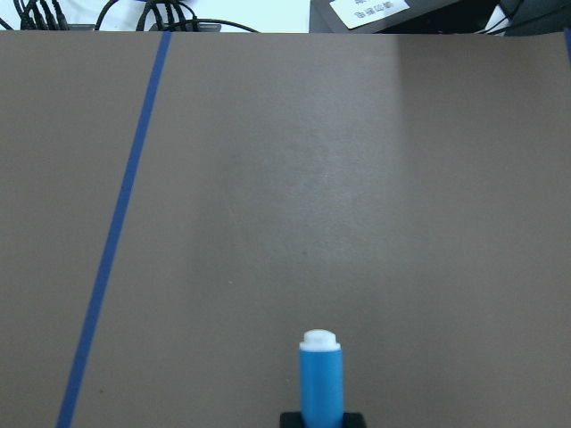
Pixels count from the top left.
Q1. How much farther from the camera is the spot at <397, 86> than the spot at <106, 320>?
Options: 3.2 inches | 5.8 inches
A1. 3.2 inches

Q2. Which of the spot at <222, 358> and the spot at <51, 65> is the camera farther from?
Options: the spot at <51, 65> | the spot at <222, 358>
A2. the spot at <51, 65>

